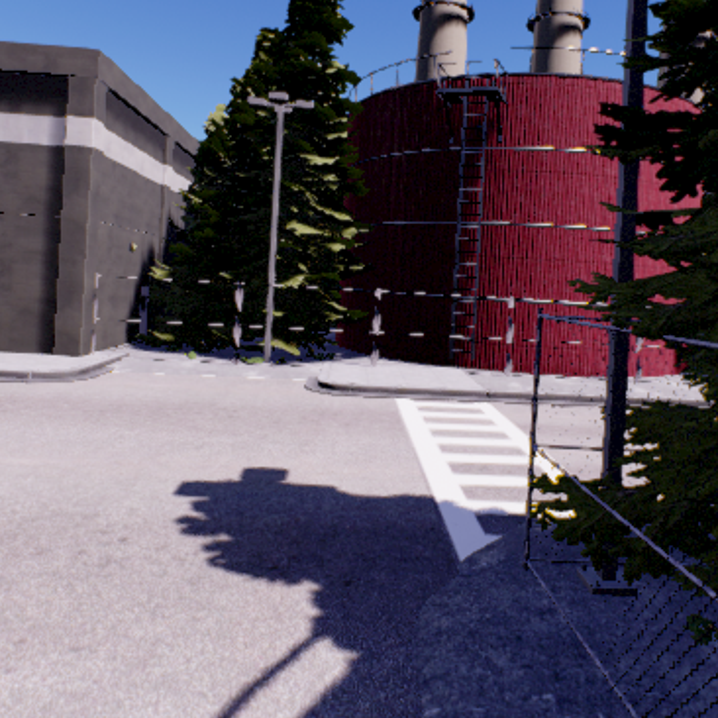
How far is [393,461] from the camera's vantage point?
12.6 meters

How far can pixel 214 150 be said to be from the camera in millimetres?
27007

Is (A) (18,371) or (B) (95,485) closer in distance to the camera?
(B) (95,485)

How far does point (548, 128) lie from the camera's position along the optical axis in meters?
24.1

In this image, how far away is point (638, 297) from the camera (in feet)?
20.2

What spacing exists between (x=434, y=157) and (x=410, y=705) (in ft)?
77.1

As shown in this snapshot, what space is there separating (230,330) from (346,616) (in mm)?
20047

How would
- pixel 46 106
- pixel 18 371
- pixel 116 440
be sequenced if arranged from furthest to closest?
1. pixel 46 106
2. pixel 18 371
3. pixel 116 440

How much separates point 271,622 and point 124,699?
1.57 m

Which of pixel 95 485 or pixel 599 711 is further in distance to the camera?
pixel 95 485

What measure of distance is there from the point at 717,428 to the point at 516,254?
20.4 meters

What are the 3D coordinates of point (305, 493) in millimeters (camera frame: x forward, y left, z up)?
(10644, 821, -2105)

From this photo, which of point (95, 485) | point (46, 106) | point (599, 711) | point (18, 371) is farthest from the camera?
point (46, 106)

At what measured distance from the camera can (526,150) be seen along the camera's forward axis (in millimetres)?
24346

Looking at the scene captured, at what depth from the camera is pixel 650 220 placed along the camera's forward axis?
280 inches

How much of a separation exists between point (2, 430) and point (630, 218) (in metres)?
12.8

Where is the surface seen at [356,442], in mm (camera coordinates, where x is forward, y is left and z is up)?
(13990, -5, -1715)

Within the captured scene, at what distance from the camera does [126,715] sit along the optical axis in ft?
17.8

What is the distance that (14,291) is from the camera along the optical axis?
23.0m

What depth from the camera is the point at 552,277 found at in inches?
979

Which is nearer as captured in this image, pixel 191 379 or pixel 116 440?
pixel 116 440

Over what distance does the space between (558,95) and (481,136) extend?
3457mm

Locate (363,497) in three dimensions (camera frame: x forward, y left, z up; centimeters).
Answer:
(1056, -13, -217)
